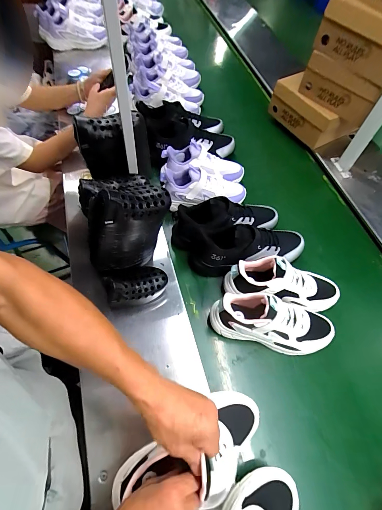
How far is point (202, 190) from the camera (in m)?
0.712
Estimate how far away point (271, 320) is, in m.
0.526
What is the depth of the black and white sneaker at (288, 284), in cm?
61.5
